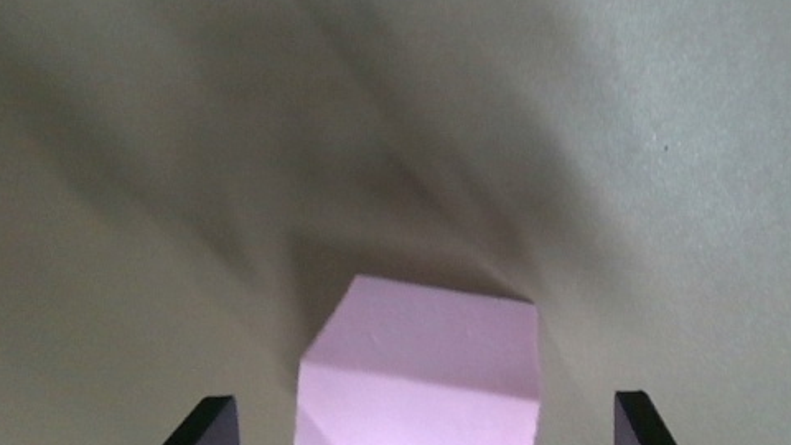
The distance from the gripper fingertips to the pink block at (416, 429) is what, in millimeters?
7

